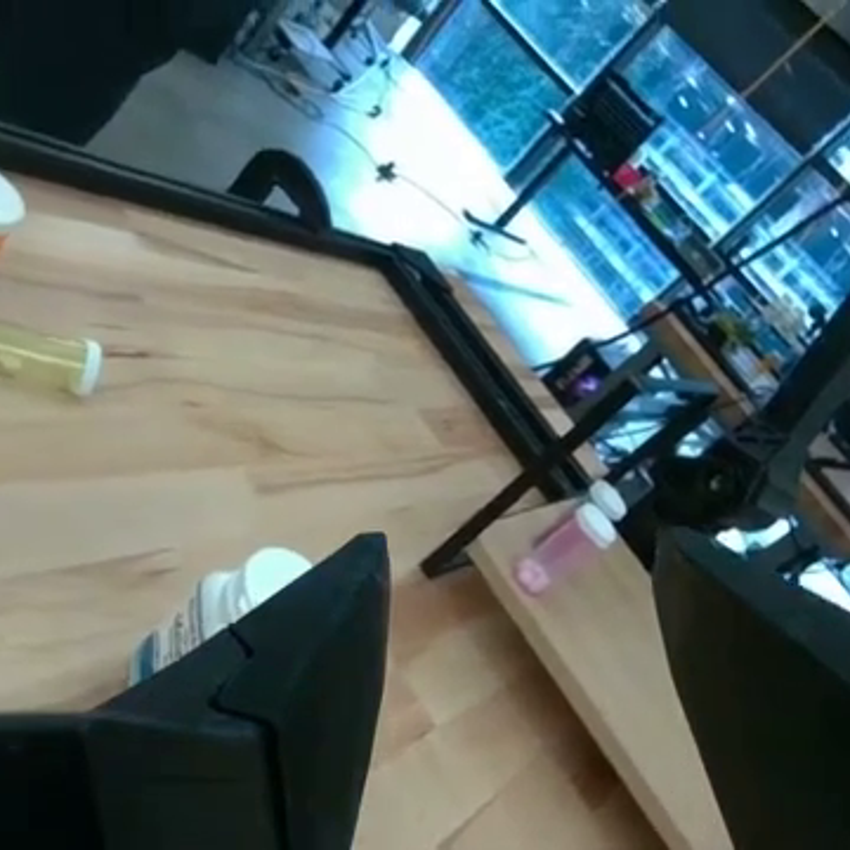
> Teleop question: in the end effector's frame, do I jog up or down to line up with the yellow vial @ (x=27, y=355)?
Down.
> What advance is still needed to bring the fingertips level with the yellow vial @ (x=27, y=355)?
24.7 centimetres.
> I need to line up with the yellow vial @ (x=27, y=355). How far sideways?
20.8 centimetres left.
